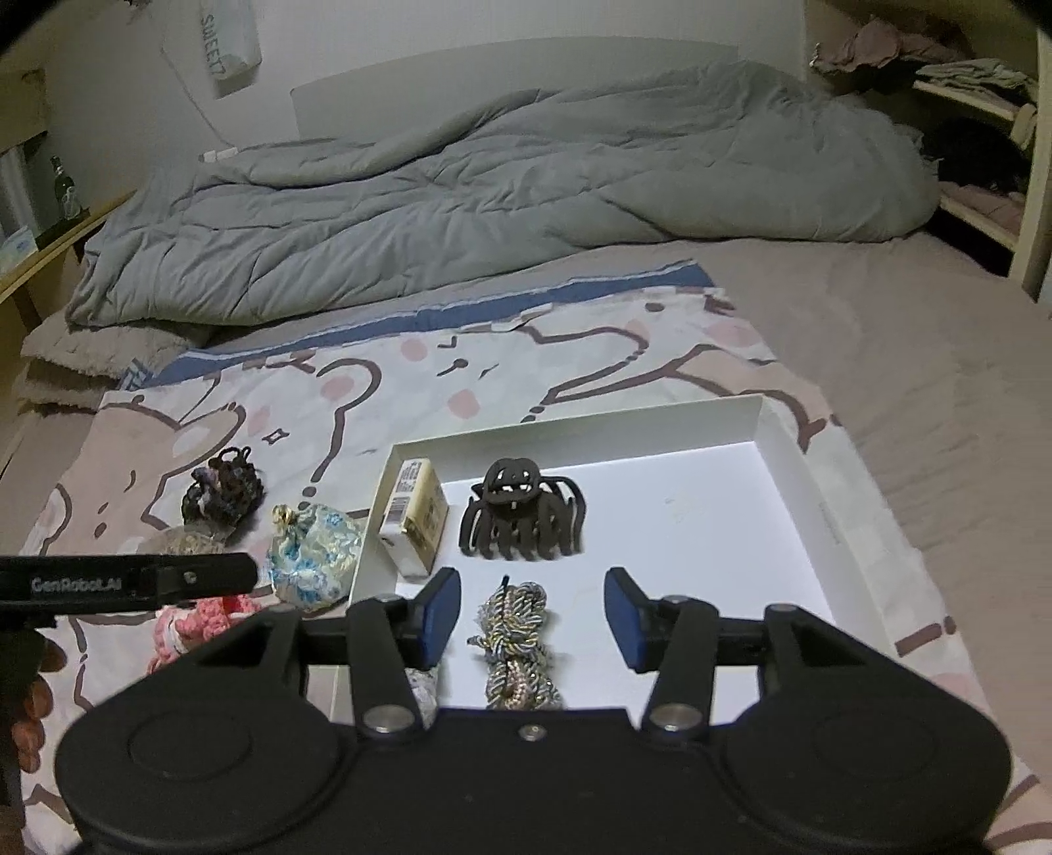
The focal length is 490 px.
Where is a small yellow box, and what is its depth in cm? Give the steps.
Position in the image: (415, 518)
Endpoints: (399, 573), (429, 459)
Size in the image = √((429 - 399)² + (573 - 459)²) = 118 px
Physical size ≈ 8.8 cm
Depth = focal length · physical size / size in the image = 490 · 8.8 / 118 = 36.5 cm
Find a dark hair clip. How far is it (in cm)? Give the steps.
Position in the image: (523, 518)
Endpoints: (467, 506), (585, 513)
Size in the image = √((585 - 467)² + (513 - 506)²) = 118 px
Physical size ≈ 8.7 cm
Depth = focal length · physical size / size in the image = 490 · 8.7 / 118 = 36.1 cm
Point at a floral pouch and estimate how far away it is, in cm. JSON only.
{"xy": [315, 555], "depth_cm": 34.5}
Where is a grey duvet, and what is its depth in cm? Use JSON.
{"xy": [500, 197], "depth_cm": 72.6}
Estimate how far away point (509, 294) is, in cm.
67.7
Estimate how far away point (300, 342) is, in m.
0.635
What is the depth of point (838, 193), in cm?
69.6
